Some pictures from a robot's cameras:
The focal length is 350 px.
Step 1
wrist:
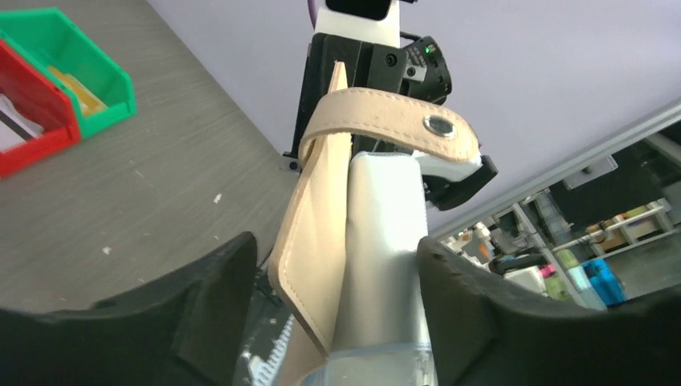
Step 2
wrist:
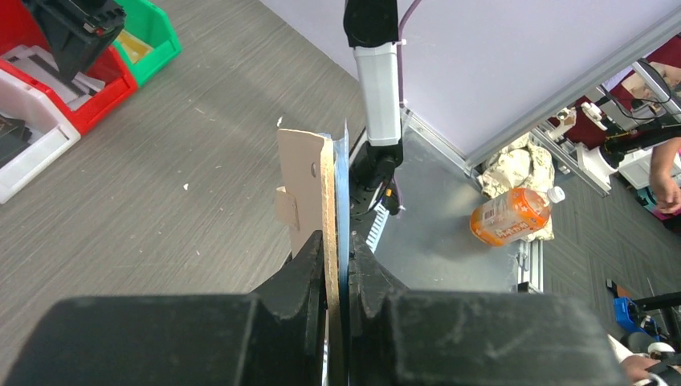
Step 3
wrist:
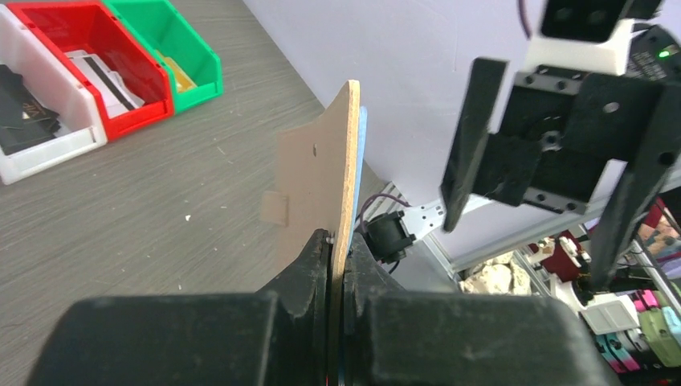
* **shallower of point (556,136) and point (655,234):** Point (556,136).
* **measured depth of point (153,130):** 21.6 in.
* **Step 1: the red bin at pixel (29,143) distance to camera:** 17.3 in.
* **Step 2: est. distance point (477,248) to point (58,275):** 30.2 in.
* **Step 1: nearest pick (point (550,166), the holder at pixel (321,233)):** The holder at pixel (321,233).
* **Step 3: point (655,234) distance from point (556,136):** 47.3 in.
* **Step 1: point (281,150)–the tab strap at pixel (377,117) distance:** 33.4 in.
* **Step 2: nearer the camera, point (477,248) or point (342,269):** Point (342,269).
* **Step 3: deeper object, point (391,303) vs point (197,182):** Point (197,182).
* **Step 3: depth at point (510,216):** 33.4 in.
